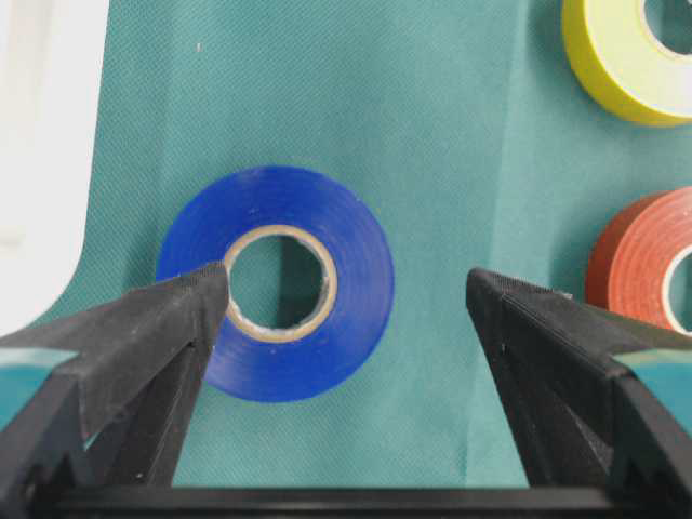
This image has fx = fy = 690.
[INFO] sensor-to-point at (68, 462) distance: 9.0 centimeters
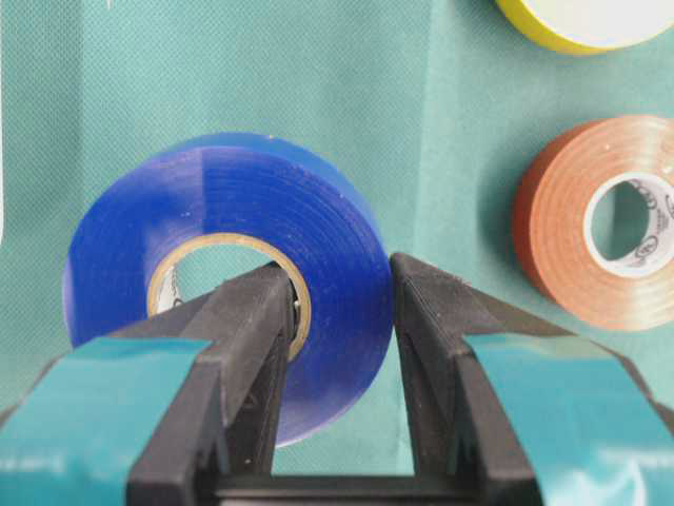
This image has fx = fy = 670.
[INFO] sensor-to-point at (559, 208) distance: 22.7 centimeters
